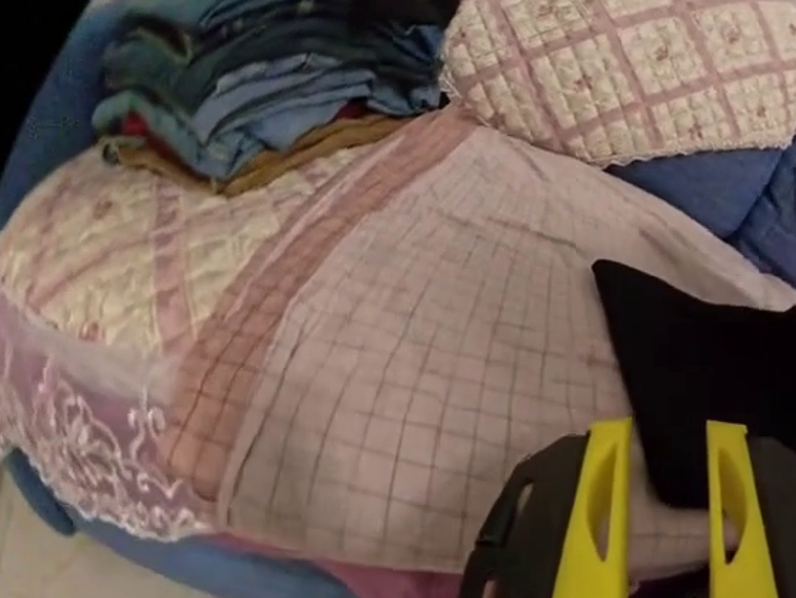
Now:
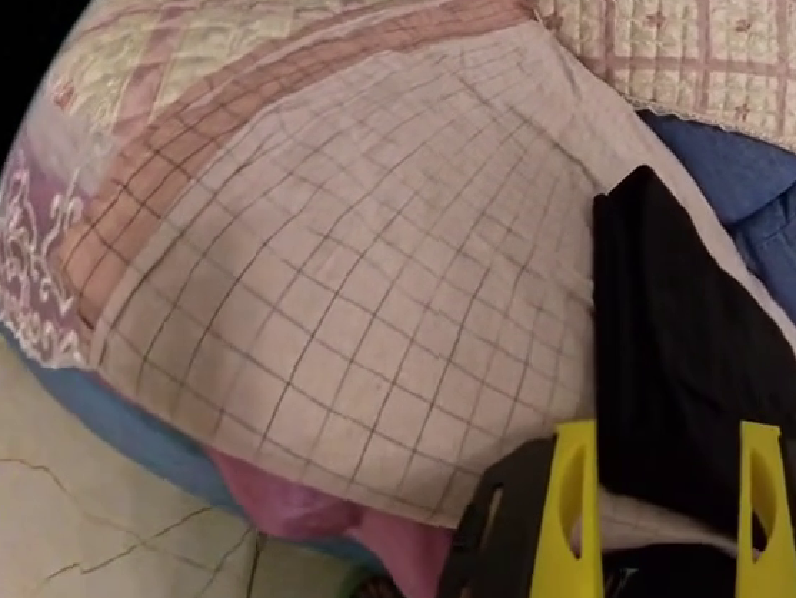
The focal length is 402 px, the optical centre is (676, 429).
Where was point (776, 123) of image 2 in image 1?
[731, 128]
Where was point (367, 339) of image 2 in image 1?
[439, 449]
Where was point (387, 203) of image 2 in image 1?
[419, 341]
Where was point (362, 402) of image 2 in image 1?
[449, 496]
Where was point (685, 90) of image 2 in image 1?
[637, 133]
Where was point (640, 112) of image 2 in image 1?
[607, 169]
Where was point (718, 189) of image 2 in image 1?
[704, 209]
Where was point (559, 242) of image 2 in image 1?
[569, 320]
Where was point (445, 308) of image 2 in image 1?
[491, 408]
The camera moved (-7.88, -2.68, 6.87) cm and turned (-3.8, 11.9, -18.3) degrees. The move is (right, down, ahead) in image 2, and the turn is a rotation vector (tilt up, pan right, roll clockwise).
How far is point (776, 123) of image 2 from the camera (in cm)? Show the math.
Match in image 1: (731, 128)
Lens distortion: too large to triangulate
Depth ~ 158.9 cm
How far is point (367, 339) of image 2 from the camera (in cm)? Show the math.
Match in image 1: (439, 449)
Lens distortion: too large to triangulate
Depth ~ 31.8 cm
